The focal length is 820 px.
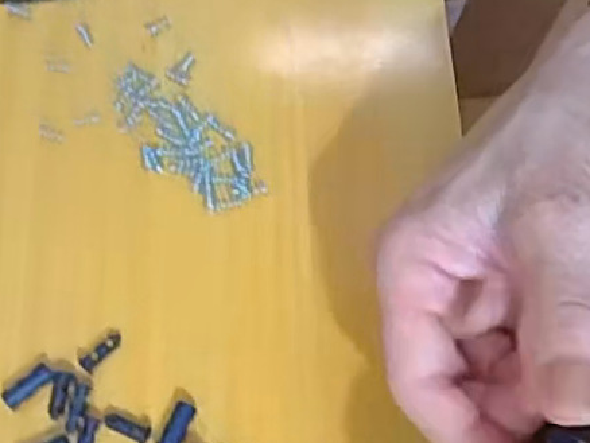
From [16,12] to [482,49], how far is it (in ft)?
1.880

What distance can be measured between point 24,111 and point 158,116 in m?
0.055

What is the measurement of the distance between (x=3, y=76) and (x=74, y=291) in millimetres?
101

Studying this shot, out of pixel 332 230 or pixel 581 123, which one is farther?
pixel 332 230

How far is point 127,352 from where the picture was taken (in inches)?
11.50

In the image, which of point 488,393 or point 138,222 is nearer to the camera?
point 488,393

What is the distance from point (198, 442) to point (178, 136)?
12.0 cm

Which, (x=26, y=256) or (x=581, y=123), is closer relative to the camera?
(x=581, y=123)

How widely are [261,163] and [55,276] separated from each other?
91mm

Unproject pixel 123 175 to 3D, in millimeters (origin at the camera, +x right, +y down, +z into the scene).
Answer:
(-67, -18, 318)

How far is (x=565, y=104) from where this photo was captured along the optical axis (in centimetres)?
24.3

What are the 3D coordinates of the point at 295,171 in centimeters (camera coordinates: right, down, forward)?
(0.0, -2.0, 32.4)

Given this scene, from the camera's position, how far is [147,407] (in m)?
0.284

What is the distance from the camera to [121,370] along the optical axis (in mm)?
289

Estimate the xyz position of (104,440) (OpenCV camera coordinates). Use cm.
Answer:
(-6.5, 7.5, 27.7)

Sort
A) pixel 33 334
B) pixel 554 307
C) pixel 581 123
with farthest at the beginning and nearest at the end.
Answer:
pixel 33 334 → pixel 581 123 → pixel 554 307

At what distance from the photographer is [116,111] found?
0.330m

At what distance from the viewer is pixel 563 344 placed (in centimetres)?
20.4

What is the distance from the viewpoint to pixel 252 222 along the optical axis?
0.314 meters

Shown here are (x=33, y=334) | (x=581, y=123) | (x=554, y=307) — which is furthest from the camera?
(x=33, y=334)

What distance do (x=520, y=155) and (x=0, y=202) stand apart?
20.4cm

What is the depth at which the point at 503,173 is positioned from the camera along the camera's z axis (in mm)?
238

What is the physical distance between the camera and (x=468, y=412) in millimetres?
243
